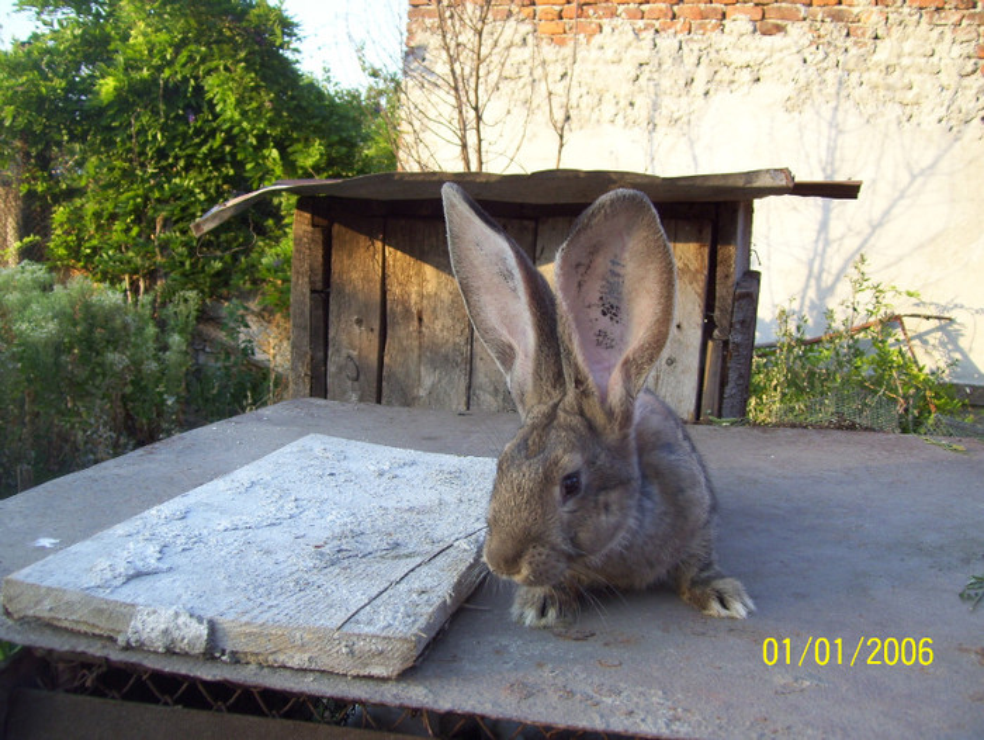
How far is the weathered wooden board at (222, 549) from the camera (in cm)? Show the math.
Endpoints: (6, 577), (442, 626)
Physical span ≈ 31.3 cm
Span in the image = √((442 - 6)² + (626 - 577)²) = 439 px
Focal length ≈ 940 px
Depth = focal length × physical span / span in the image = 940 × 31.3 / 439 = 67.0 cm
